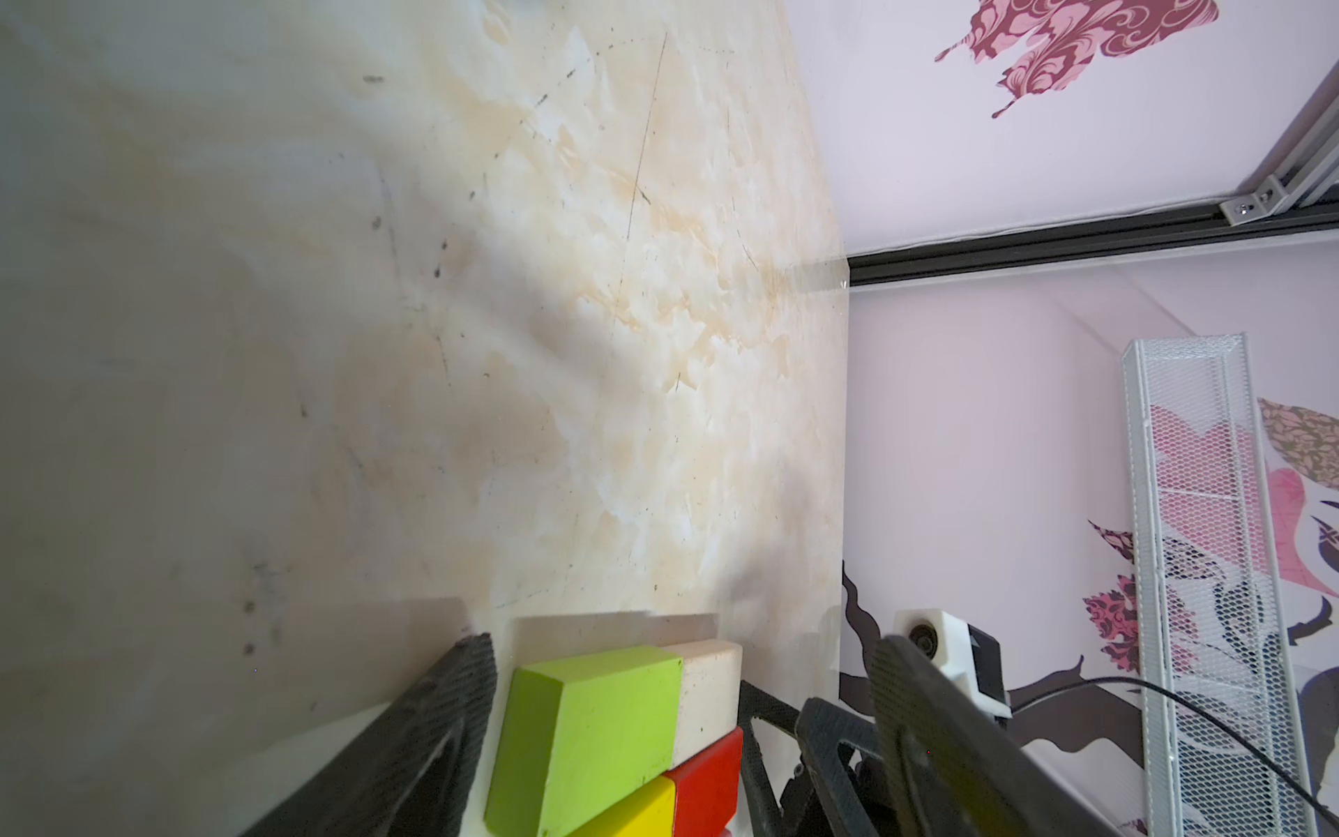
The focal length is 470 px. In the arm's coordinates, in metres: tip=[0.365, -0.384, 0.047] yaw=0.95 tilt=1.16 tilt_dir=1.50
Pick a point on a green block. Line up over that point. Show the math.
Green block: pixel (593, 710)
Spot straight below the gripper: (547, 631)
Offset right in the image ≈ 0.000 m
Offset up in the image ≈ -0.014 m
Image right, in the arm's axes = (cos(yaw), sin(yaw)) = (cos(0.95), sin(0.95)) = (0.582, 0.813)
Image up, in the arm's axes = (-sin(yaw), cos(yaw)) = (-0.813, 0.582)
Move = offset right × image right + offset up × image up = 0.000 × (0.582, 0.813) + (-0.014) × (-0.813, 0.582) = (0.011, -0.008) m
Goal = tip + move = (0.365, -0.384) + (0.011, -0.008) = (0.376, -0.392) m
Length of the move = √(0.011² + (-0.008)²) = 0.014 m
Lined up already (within 0.02 m)? 0.014 < 0.02, so yes
